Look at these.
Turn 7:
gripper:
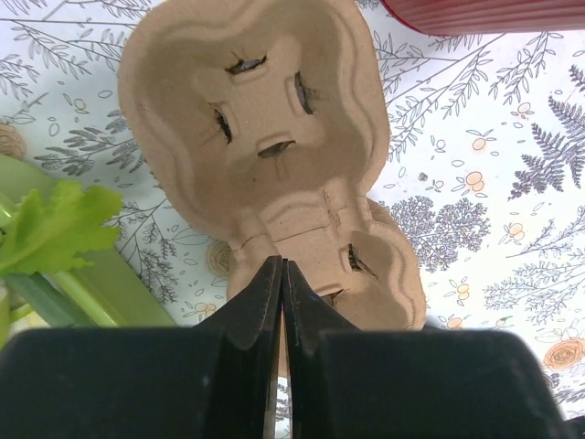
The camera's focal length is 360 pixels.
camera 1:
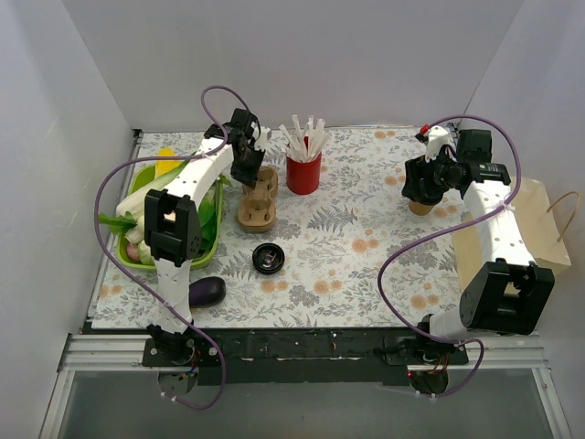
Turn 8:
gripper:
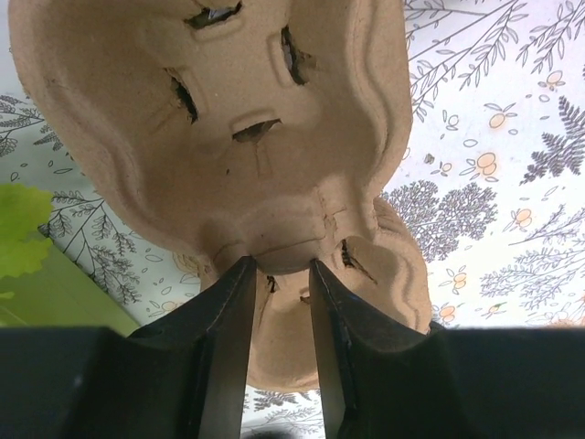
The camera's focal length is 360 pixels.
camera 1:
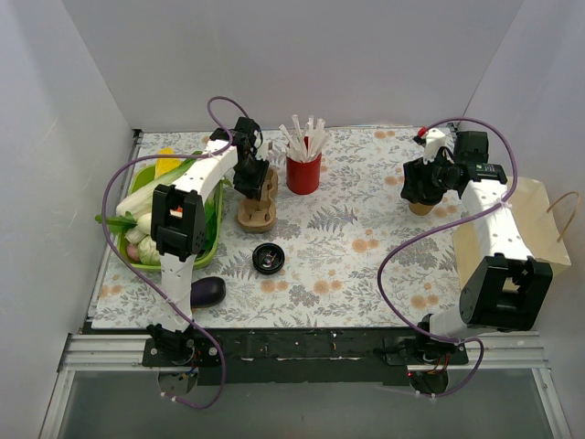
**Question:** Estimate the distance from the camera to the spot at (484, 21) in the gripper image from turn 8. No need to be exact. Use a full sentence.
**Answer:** The spot at (484, 21) in the gripper image from turn 8 is at a depth of 168 mm.

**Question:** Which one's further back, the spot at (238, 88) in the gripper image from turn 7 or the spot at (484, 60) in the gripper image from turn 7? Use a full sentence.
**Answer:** Comparing the spot at (238, 88) in the gripper image from turn 7 with the spot at (484, 60) in the gripper image from turn 7, the object at greater depth is the spot at (484, 60) in the gripper image from turn 7.

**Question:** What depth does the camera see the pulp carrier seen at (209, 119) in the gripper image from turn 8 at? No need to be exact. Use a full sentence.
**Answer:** The range from the camera to the pulp carrier seen at (209, 119) in the gripper image from turn 8 is 147 mm.

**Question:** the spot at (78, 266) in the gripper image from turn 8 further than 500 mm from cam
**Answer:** no

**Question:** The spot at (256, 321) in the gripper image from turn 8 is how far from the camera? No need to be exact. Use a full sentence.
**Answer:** The spot at (256, 321) in the gripper image from turn 8 has a depth from the camera of 185 mm.

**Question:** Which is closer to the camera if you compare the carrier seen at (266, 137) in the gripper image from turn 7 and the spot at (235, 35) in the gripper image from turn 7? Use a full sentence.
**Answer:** Measured from the camera, the closer of the carrier seen at (266, 137) in the gripper image from turn 7 and the spot at (235, 35) in the gripper image from turn 7 is the spot at (235, 35) in the gripper image from turn 7.

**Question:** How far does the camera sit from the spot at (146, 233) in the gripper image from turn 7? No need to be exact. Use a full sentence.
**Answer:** The camera is separated from the spot at (146, 233) in the gripper image from turn 7 by 248 mm.

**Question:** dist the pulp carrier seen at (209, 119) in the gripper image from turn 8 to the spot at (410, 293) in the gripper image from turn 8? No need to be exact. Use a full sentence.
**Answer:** Going straight from the pulp carrier seen at (209, 119) in the gripper image from turn 8 to the spot at (410, 293) in the gripper image from turn 8 covers 117 mm.

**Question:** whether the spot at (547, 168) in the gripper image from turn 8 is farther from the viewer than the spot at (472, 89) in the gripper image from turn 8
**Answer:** yes

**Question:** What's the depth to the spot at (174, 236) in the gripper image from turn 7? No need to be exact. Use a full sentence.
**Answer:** The spot at (174, 236) in the gripper image from turn 7 appears at a camera distance of 251 mm.

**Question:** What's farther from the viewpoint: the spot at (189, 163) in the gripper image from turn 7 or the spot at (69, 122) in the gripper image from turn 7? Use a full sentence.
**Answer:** Between the spot at (189, 163) in the gripper image from turn 7 and the spot at (69, 122) in the gripper image from turn 7, the one lying at greater depth is the spot at (69, 122) in the gripper image from turn 7.

